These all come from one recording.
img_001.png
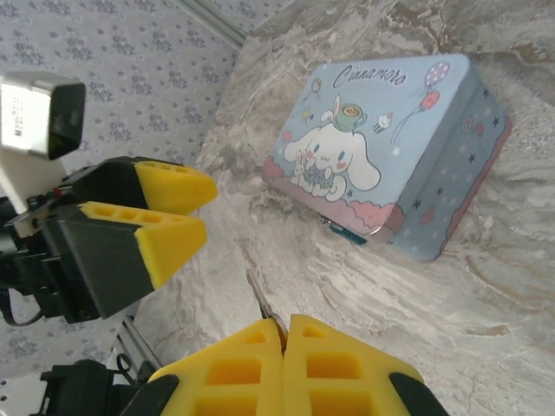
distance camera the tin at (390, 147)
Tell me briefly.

About 0.223 metres from the camera.

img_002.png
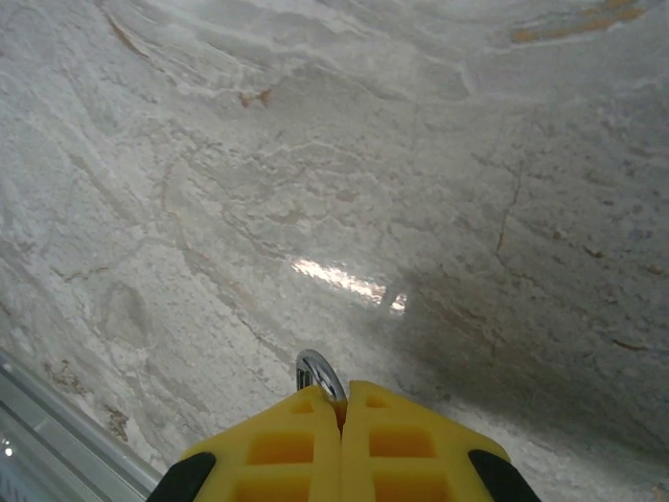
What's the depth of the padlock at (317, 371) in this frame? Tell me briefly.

Roughly 0.091 metres from the viewpoint.

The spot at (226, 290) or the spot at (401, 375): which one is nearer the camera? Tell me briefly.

The spot at (401, 375) is the nearer one.

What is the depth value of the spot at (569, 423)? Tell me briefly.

Maybe 0.094 metres.

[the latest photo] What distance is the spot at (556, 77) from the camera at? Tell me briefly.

It's roughly 0.081 metres from the lens.

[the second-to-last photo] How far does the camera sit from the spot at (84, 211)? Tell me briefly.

Somewhere near 0.170 metres.

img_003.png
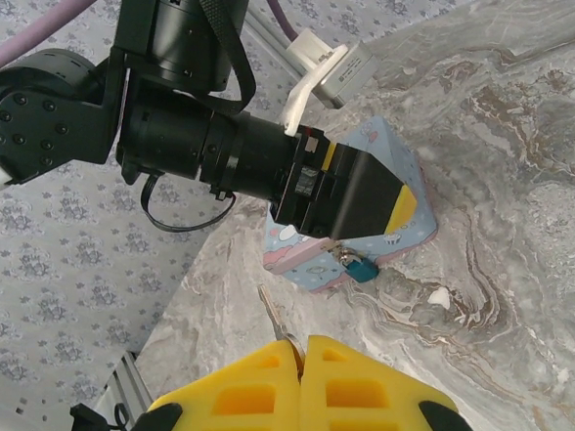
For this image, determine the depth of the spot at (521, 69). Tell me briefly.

Roughly 0.394 metres.

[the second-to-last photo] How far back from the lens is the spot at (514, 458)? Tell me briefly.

Looks like 0.102 metres.

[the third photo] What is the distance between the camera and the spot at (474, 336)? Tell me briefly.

Roughly 0.291 metres from the viewpoint.

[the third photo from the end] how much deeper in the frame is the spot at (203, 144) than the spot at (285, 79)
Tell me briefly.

Approximately 0.203 metres.

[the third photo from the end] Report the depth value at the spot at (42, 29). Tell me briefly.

0.645 metres.

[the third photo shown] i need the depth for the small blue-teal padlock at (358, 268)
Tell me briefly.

Its depth is about 0.386 metres.

